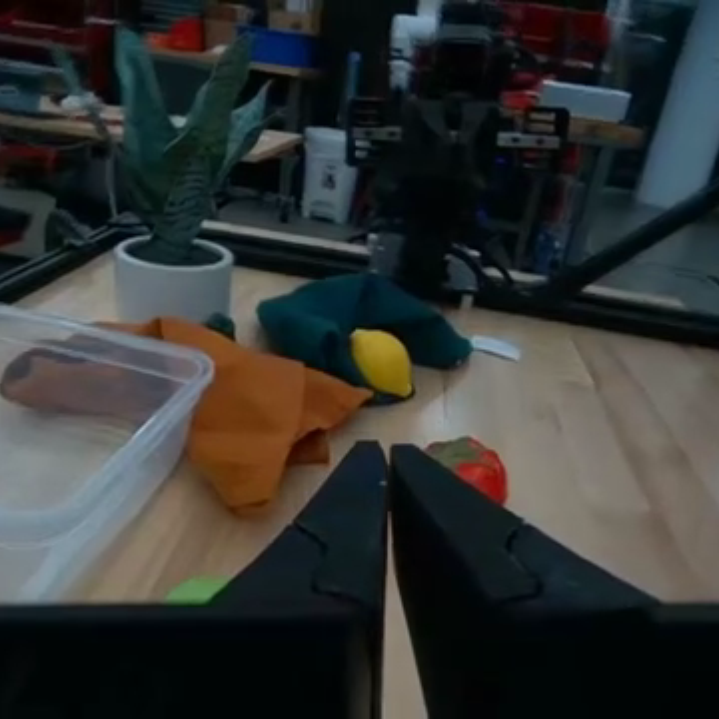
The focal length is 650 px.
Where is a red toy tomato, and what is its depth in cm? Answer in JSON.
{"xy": [480, 460], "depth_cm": 35.1}
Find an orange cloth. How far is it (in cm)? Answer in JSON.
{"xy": [272, 402], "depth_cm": 37.4}
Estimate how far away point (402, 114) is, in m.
0.542
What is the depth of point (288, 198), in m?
4.878
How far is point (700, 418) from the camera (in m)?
0.558
